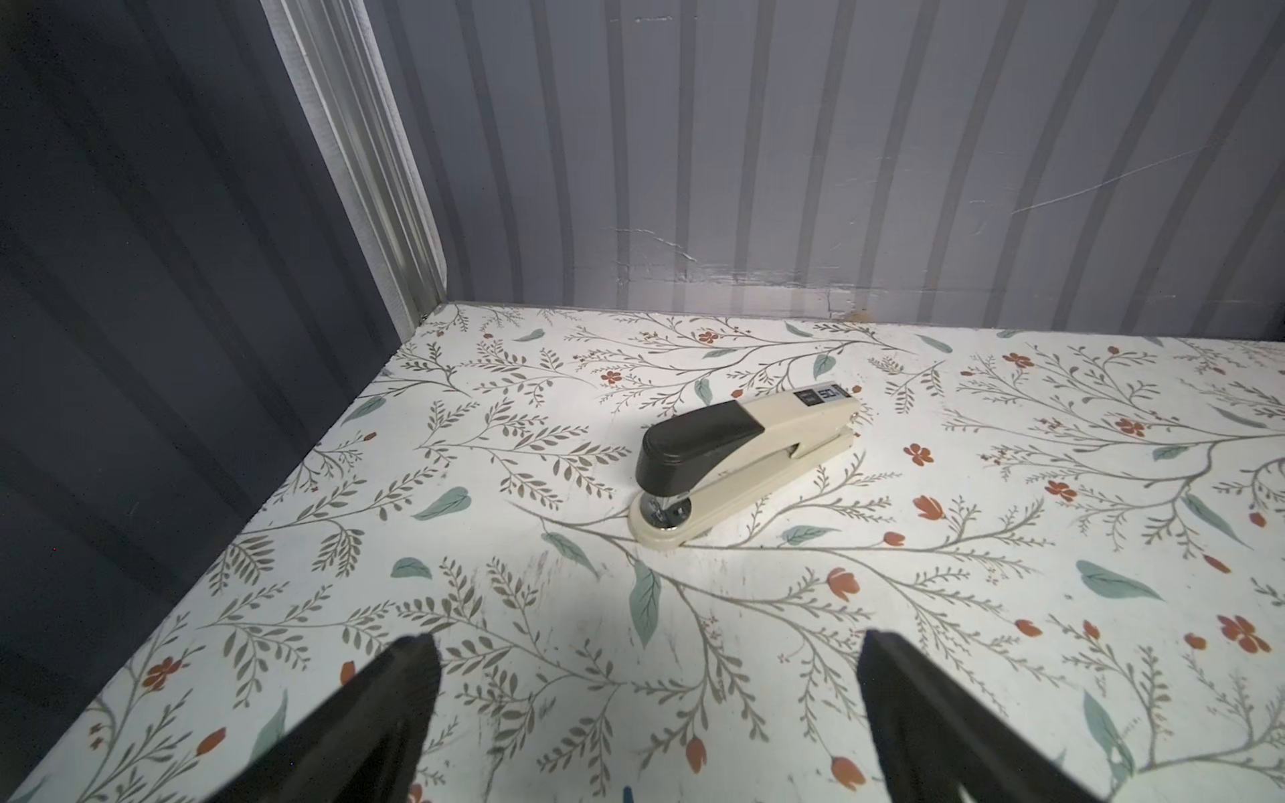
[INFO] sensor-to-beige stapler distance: 0.223 meters
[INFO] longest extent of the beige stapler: 0.144 meters
